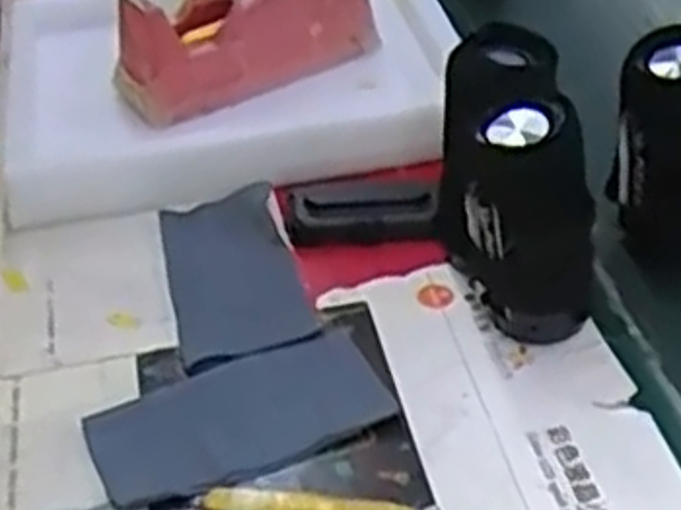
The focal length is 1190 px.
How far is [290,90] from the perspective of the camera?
94.7 cm

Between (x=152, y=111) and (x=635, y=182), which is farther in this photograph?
(x=152, y=111)

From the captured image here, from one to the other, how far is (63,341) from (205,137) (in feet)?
0.642

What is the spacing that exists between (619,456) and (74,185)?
42.3 cm

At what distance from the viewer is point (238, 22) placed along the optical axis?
0.890 meters

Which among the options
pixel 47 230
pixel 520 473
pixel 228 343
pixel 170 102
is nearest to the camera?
pixel 520 473

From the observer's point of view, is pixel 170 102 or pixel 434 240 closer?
pixel 434 240

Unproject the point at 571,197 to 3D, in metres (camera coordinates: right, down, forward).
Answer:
(0.125, -0.031, 0.645)

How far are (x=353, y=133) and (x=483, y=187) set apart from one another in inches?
9.13

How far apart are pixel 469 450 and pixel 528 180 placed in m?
0.150

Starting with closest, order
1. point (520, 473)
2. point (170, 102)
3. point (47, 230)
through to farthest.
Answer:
1. point (520, 473)
2. point (47, 230)
3. point (170, 102)

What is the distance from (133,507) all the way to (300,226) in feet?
0.813

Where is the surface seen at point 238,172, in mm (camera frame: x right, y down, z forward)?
(-73, -59, 848)

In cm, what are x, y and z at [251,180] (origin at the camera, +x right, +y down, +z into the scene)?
(-6.4, -5.4, 85.3)

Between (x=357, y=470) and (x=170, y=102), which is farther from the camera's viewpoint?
(x=170, y=102)

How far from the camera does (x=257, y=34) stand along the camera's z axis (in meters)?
0.906

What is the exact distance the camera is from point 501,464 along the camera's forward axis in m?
0.644

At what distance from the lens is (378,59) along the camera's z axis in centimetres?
97.9

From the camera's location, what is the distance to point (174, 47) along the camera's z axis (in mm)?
916

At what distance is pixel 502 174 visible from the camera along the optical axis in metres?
0.640

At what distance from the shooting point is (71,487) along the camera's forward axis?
64.4cm

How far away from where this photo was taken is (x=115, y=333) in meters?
0.739

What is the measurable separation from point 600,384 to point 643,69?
0.195 meters
